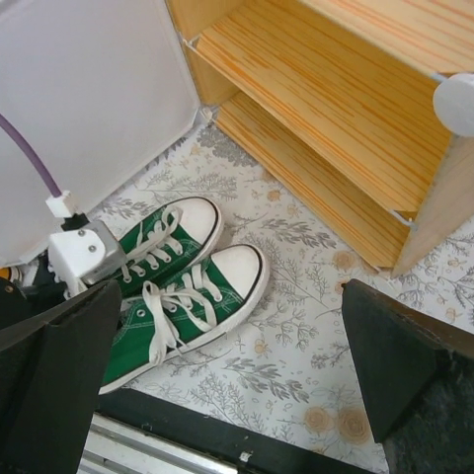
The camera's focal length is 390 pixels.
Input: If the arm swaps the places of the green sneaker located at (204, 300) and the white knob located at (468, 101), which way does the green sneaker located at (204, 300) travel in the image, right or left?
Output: right
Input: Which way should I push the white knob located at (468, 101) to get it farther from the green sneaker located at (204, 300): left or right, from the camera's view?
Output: right
